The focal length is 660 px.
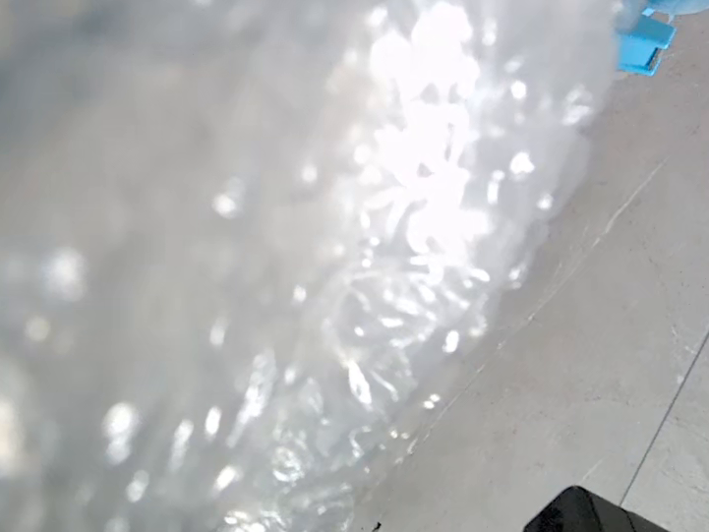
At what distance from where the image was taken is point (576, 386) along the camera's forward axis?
30.22 inches

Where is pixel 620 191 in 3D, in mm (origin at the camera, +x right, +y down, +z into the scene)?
(248, -73, 754)

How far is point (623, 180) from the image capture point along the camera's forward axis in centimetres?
75.4

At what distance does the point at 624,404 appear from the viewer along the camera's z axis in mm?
760

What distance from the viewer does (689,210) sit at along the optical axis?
74.4 cm

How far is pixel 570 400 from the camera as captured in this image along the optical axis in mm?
769

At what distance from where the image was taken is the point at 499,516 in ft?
2.577

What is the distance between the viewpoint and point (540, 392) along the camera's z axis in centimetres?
77.4

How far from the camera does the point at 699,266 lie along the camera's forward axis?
2.441 ft

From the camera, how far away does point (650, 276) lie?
75.1 cm
